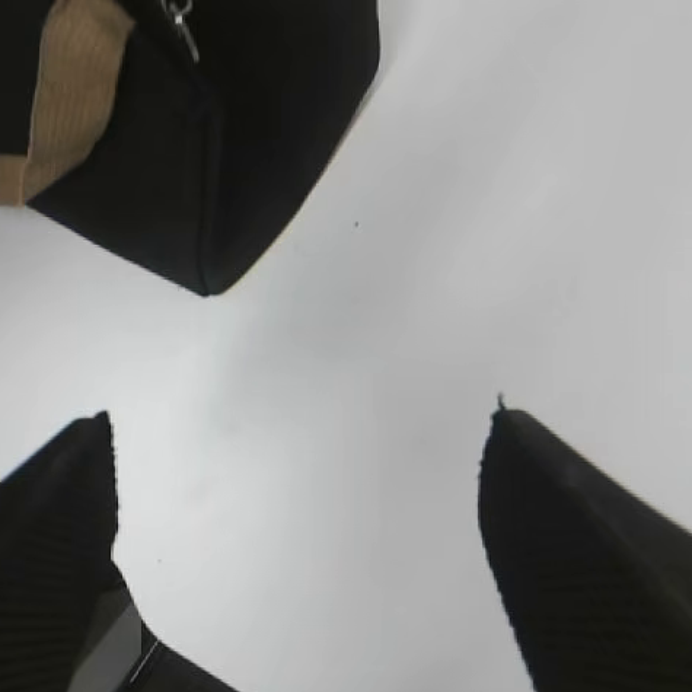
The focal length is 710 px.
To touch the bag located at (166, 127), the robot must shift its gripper 42mm to the left, 34mm up and 148mm forward.
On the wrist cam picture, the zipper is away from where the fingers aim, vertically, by 65mm up.
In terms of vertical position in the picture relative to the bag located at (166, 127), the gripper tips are further down.
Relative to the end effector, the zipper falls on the left.
